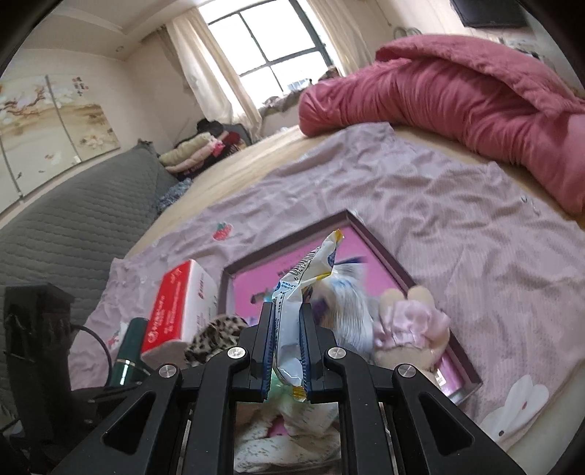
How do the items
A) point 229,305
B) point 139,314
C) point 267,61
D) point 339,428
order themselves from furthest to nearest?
point 267,61 → point 139,314 → point 229,305 → point 339,428

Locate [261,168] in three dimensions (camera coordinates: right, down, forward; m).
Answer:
(-0.118, -0.354, 0.930)

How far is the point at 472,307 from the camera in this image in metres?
0.160

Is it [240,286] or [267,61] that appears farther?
[267,61]

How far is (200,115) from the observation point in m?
2.295

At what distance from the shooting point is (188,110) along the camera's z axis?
223.0 centimetres

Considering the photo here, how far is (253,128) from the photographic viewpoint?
2401 mm

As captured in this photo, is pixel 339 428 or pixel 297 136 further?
pixel 297 136

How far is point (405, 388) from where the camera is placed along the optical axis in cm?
5.5

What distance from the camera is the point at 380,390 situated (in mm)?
60

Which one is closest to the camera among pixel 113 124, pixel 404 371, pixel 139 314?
pixel 404 371

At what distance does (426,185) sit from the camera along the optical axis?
0.320 m

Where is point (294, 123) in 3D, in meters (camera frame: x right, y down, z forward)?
(0.077, -1.621, 2.565)

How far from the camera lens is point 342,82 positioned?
799 millimetres

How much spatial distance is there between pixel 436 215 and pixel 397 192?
0.308 ft

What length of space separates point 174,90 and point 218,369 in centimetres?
321.1

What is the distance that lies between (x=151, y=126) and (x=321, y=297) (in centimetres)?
291.7

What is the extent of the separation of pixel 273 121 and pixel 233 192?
2.209 meters

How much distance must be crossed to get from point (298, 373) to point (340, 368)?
0.034 metres

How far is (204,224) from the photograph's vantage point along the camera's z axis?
651mm

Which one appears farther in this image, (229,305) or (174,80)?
(174,80)

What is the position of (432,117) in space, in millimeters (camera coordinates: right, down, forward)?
(391, -359, 442)

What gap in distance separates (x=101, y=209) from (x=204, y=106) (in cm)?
198.6
